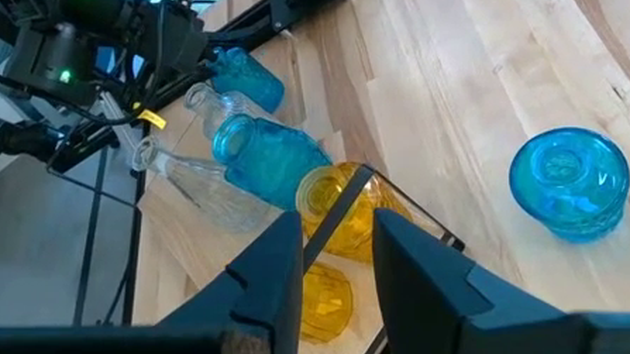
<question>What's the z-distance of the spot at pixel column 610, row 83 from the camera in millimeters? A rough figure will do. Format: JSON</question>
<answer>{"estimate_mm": 392}</answer>
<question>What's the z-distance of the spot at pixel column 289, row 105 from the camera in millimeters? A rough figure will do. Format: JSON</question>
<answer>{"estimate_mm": 611}</answer>
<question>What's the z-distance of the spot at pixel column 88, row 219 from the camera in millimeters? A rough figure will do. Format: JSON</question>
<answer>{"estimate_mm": 2480}</answer>
